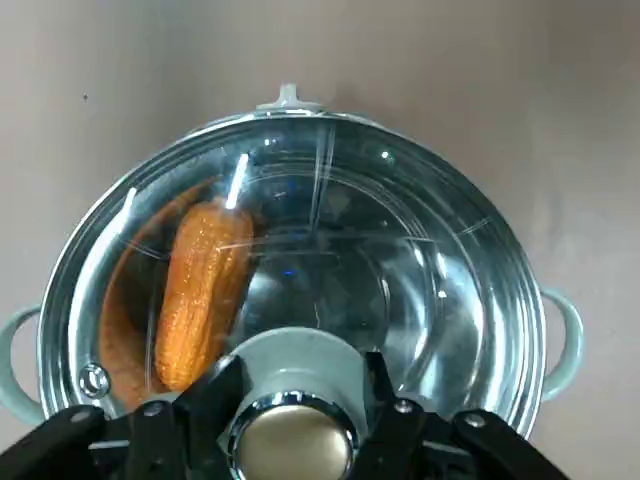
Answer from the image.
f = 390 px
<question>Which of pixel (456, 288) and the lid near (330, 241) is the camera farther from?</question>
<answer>The lid near (330, 241)</answer>
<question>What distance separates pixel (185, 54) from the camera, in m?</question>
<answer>~0.287 m</answer>
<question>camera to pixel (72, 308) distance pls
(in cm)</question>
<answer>~18.4 cm</answer>
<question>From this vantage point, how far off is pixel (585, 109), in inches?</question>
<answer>~12.2 in</answer>
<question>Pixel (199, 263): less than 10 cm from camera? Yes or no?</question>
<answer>No</answer>
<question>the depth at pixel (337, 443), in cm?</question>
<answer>~13.4 cm</answer>
